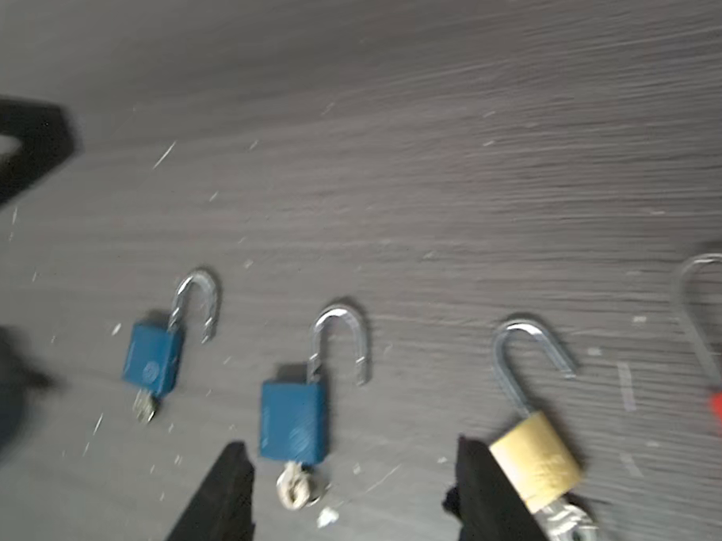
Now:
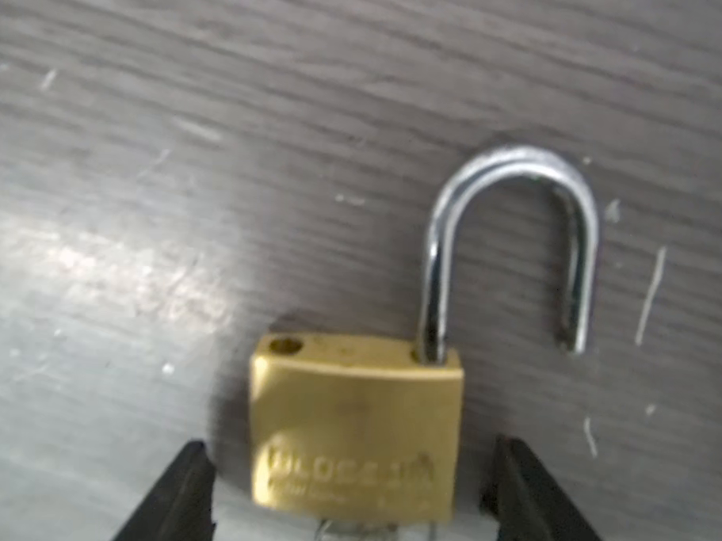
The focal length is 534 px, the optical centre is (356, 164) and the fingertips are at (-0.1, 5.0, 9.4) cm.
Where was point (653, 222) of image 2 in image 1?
[613, 352]
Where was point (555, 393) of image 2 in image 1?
[604, 443]
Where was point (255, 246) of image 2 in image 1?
[465, 397]
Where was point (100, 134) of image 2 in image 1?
[406, 364]
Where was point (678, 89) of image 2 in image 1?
[599, 298]
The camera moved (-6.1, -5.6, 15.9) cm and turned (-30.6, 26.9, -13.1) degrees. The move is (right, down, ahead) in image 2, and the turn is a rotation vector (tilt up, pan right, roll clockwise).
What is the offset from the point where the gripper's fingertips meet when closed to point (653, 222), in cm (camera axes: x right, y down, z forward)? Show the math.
Match in image 1: (613, 352)
Lens distortion: small
Corrected for the turn = (613, 352) rotated by (30.6, -26.9, 13.1) degrees = (325, 71)
Disparity in x = 325 - 653 = -328 px
Pixels from centre = 325 - 356 = -31 px
Depth = (focal length * move right - pixels from centre * move ahead) / disparity = (534 * (-6.1) - (-31) * 15.9) / (-328) = (-3257.4 - (-492.9)) / (-328) = -2764.5 / (-328) = 8.4 cm
Right of the camera = (x - centre x) * depth / focal length = (653 - 356) * 8.4 / 534 = 4.7 cm
Down from the camera = (y - centre y) * depth / focal length = (222 - 164) * 8.4 / 534 = 0.9 cm
Offset = (right, down, depth) - fingertips = (4.7, 0.9, 8.4) - (-0.1, 5.0, 9.4) = (4.8, -4.1, -1.0) cm
Between the fingers? no
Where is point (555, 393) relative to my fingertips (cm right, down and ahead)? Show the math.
Match in image 1: (604, 443)
Lens distortion: small
Corrected for the turn = (604, 443) rotated by (30.6, -26.9, 13.1) degrees = (296, 139)
Disparity in x = 296 - 555 = -259 px
Pixels from centre = 296 - 356 = -60 px
Depth = (focal length * move right - pixels from centre * move ahead) / disparity = (534 * (-6.1) - (-60) * 15.9) / (-259) = (-3257.4 - (-954)) / (-259) = -2303.4 / (-259) = 8.9 cm
Right of the camera ≈ 3.4 cm
Down from the camera ≈ 3.6 cm
Offset = (right, down, depth) - fingertips = (3.4, 3.6, 8.9) - (-0.1, 5.0, 9.4) = (3.5, -1.4, -0.5) cm
Between the fingers? maybe
